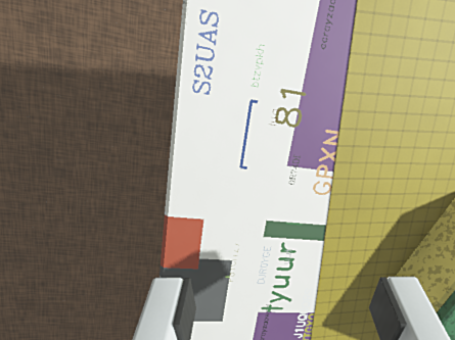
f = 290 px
[INFO] the point at x=190, y=202 side relative to gripper (left/right): left
[INFO] viewer distance to the point at x=265, y=209: 6.1 in
[INFO] end effector to the point at x=190, y=202 axial: 2.0 in
[INFO] the point at x=265, y=209 lateral position vs fingertips: 0.2 in to the left
